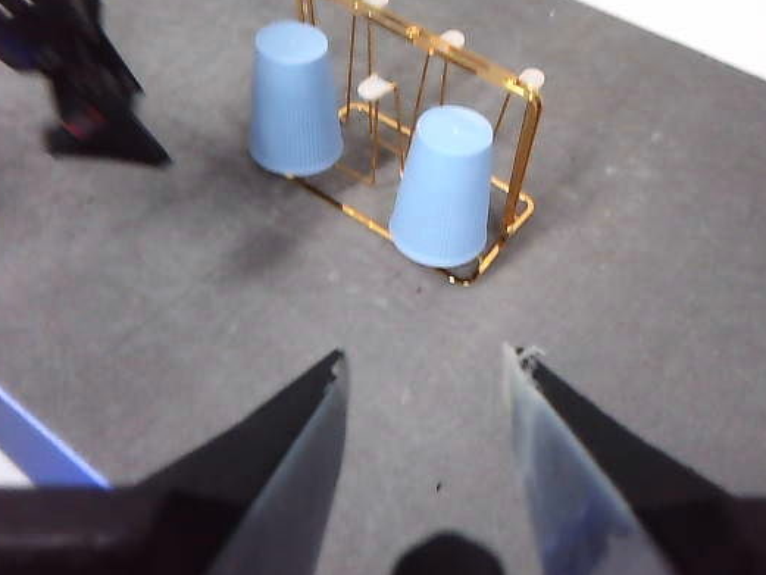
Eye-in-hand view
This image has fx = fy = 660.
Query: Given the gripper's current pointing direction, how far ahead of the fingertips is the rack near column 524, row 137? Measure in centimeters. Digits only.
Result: 37.8
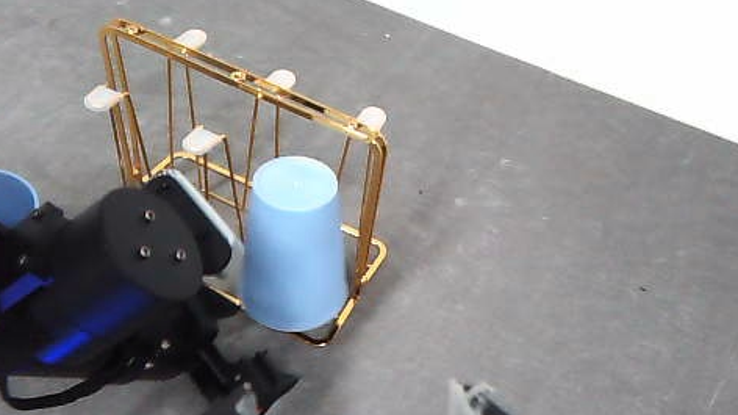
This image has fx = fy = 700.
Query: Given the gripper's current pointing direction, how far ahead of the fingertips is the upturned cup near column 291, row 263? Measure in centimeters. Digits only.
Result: 32.3
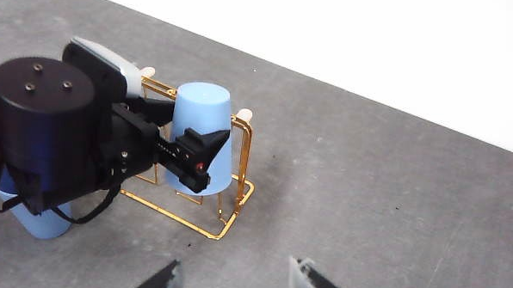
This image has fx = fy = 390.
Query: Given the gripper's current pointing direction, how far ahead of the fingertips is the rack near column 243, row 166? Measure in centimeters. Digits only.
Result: 37.7
